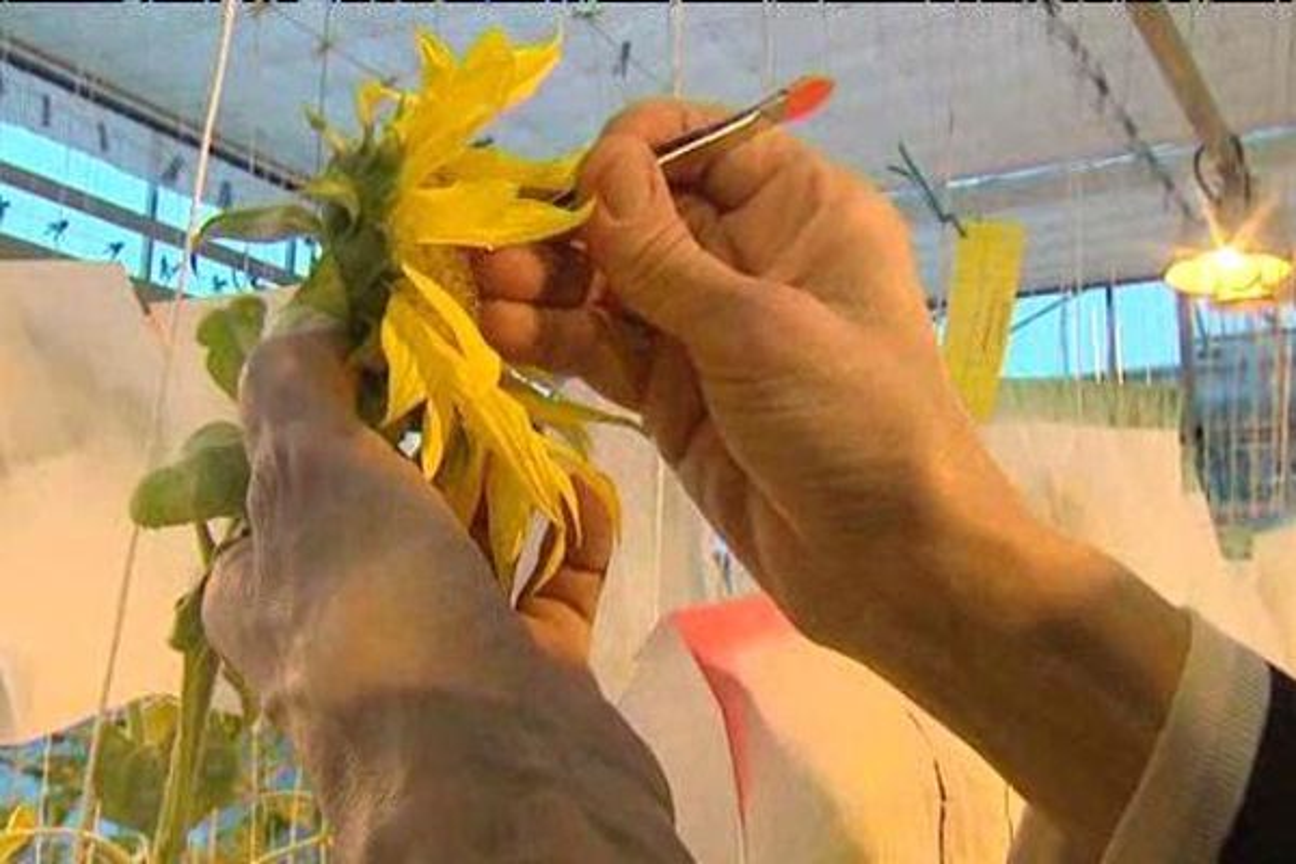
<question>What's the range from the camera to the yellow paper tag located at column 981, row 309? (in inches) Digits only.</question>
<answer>127.2</answer>
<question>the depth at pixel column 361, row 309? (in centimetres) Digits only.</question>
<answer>244.7</answer>
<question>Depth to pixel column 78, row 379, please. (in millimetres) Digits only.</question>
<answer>3237</answer>
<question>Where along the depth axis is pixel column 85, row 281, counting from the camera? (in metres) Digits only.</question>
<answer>3.244</answer>
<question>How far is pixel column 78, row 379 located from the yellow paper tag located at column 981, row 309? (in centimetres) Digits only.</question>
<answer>108.1</answer>
